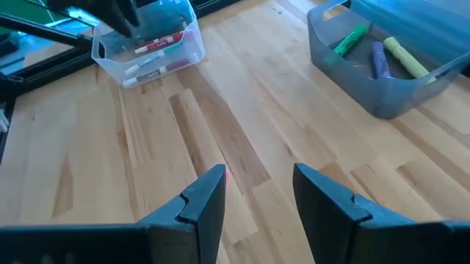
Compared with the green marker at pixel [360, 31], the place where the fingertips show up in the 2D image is lower.
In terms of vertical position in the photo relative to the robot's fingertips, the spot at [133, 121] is further up.
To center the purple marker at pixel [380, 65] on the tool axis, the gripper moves 20.1 cm right and 2.5 cm up.
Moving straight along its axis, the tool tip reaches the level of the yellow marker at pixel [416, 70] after 25.5 cm.
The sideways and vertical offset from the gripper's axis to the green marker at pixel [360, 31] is 19.9 cm right and 7.5 cm up.
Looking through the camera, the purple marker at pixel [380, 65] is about 35.6 cm away.
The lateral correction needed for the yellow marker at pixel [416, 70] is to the right.
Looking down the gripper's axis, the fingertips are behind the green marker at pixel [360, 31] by 35.4 cm.
